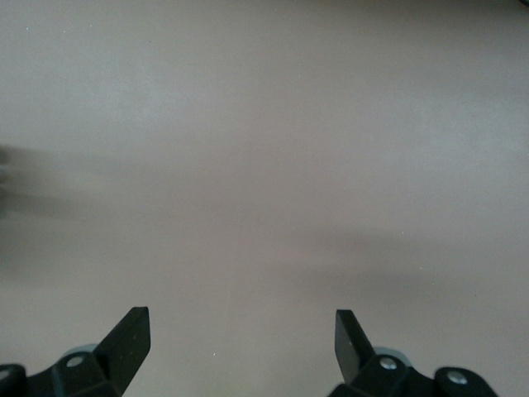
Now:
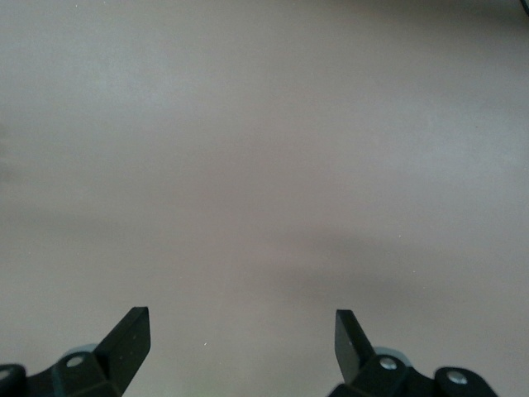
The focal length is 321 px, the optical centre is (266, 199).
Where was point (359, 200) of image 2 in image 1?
[358, 199]
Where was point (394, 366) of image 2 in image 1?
on the gripper
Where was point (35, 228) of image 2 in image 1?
[41, 249]
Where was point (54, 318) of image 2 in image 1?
[65, 335]
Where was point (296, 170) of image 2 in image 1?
[291, 174]
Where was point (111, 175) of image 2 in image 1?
[110, 193]
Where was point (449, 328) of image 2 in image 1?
[461, 324]
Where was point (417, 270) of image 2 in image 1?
[423, 265]
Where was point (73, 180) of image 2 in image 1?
[73, 200]
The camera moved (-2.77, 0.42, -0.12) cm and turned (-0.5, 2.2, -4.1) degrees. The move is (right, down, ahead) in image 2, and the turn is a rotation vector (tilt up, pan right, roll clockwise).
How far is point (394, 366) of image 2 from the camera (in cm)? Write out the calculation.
Match in image 1: it moves with the camera, so can't triangulate
Depth ~ 10.1 cm
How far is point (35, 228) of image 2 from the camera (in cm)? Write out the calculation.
Match in image 1: (41, 249)
Lens distortion: small
With the camera's turn undone = (41, 249) rotated by (0.5, -2.2, 4.1) degrees = (19, 230)
Shift in x = 19 - 35 = -16 px
Pixels from centre = 19 - 266 = -247 px
Depth = (focal length * move right - pixels from centre * move ahead) / shift = (321 * (-2.77) - (-247) * (-0.12)) / (-16) = (-889.17 - 29.64) / (-16) = -918.81 / (-16) = 57.4 cm
